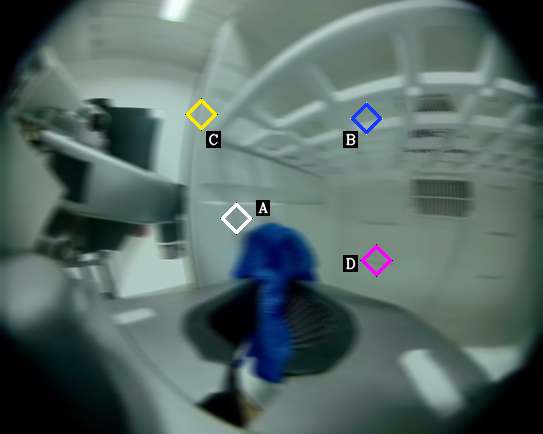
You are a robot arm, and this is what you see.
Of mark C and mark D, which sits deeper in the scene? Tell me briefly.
Probably mark D.

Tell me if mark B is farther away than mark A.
yep

